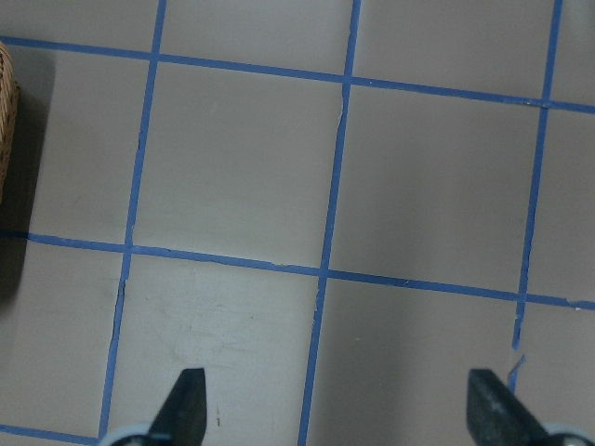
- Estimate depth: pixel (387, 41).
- I'd say 52.7 cm.
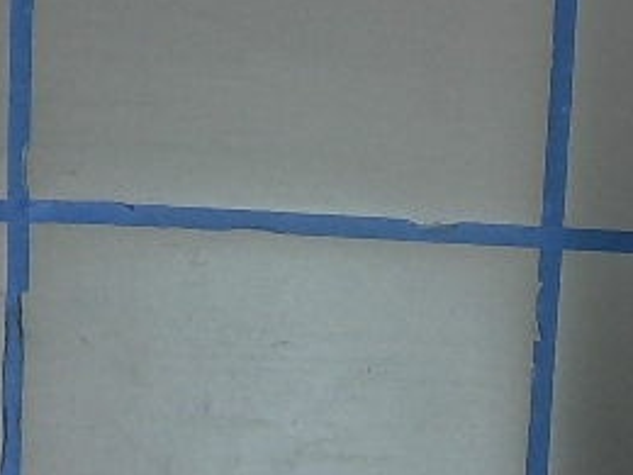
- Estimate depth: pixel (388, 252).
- I'd say 50.6 cm.
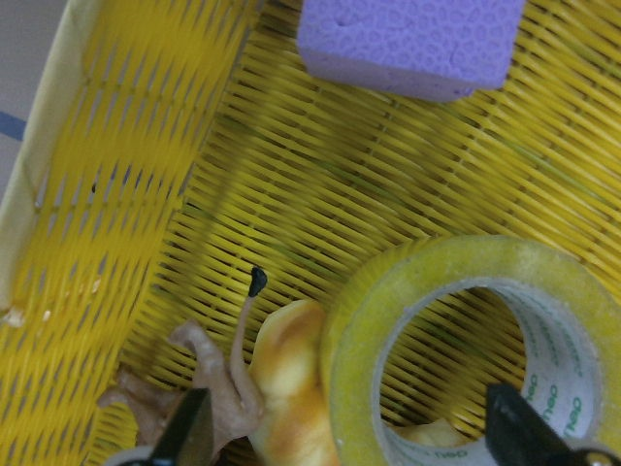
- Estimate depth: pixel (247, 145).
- I'd say 20.4 cm.
